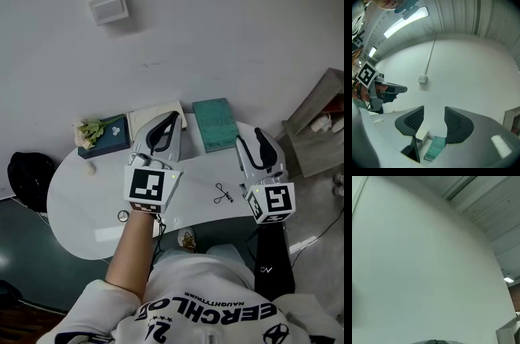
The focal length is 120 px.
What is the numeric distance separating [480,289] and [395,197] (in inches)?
35.53

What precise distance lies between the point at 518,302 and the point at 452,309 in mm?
6620

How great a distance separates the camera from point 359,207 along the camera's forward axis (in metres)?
0.477

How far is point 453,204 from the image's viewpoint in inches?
57.59

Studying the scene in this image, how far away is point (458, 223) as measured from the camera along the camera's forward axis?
1.304 meters

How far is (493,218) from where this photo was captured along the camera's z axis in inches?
75.13

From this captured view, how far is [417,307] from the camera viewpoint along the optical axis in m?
0.426

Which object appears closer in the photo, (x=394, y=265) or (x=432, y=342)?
(x=432, y=342)

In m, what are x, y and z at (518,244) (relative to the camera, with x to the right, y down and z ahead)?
(2.077, -0.464, 2.715)

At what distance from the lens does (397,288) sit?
0.410 m

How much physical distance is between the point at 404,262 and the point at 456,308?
35.3 cm

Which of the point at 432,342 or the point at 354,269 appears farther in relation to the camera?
the point at 354,269

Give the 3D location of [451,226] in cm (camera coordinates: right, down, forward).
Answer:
(14.4, -31.5, 110.3)

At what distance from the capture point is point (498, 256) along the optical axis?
3.122 m

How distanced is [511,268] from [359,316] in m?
5.080

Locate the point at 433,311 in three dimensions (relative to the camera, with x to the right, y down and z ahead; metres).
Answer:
(-0.010, 0.218, 0.468)

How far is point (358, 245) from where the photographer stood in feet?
1.280

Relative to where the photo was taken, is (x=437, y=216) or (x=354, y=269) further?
(x=437, y=216)

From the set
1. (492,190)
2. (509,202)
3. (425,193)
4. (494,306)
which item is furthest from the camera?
(509,202)

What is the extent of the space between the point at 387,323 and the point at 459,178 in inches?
60.02

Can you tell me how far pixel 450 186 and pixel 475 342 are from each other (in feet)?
5.065

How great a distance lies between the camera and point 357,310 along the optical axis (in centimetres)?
28.3

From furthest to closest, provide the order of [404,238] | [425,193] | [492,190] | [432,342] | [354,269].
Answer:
[492,190]
[425,193]
[404,238]
[354,269]
[432,342]
